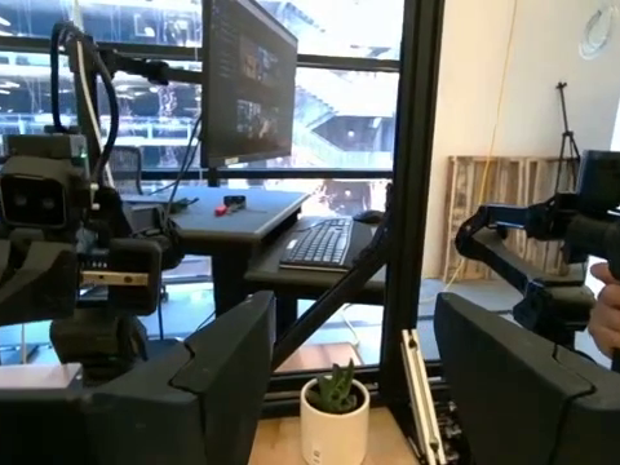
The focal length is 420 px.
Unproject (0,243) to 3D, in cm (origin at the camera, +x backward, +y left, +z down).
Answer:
(-29.7, 22.0, 0.8)

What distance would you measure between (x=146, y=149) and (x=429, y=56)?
2962 millimetres

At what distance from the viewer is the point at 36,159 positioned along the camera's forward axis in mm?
332

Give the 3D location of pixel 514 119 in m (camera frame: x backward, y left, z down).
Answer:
(-3.190, -1.577, -0.870)

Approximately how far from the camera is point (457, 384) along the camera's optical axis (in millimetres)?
91

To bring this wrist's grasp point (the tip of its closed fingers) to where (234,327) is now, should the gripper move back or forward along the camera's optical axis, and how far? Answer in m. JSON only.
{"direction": "back", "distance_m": 0.028}

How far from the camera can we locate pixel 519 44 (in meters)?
3.024

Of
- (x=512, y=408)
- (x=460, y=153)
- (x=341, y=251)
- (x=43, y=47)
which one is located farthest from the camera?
(x=460, y=153)

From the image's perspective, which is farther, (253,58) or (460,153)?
(460,153)

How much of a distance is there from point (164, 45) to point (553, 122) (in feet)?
9.644

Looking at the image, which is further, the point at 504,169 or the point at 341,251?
the point at 504,169

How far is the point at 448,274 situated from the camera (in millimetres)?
3452

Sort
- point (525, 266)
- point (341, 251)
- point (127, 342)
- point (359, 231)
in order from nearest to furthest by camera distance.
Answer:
1. point (127, 342)
2. point (525, 266)
3. point (341, 251)
4. point (359, 231)

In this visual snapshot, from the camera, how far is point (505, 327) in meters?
0.083

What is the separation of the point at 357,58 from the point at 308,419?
3140 millimetres

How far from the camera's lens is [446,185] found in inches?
129.98

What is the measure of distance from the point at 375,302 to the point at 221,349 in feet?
2.579

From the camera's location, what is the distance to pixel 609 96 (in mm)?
3054

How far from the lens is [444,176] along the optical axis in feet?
10.774

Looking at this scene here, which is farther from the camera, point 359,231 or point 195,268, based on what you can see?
point 195,268

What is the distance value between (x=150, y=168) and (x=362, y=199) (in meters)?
1.662

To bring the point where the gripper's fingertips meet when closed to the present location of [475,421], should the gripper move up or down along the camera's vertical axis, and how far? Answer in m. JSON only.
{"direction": "down", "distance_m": 0.018}

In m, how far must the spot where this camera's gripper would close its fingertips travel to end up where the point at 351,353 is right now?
0.612

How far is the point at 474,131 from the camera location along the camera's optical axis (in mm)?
3197

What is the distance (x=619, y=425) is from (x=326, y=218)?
4.104ft

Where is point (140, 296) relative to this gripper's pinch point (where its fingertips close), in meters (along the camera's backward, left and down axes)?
(-0.233, 0.150, 0.032)

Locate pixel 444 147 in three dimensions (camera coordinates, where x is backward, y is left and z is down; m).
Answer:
(-3.223, -1.045, -0.655)
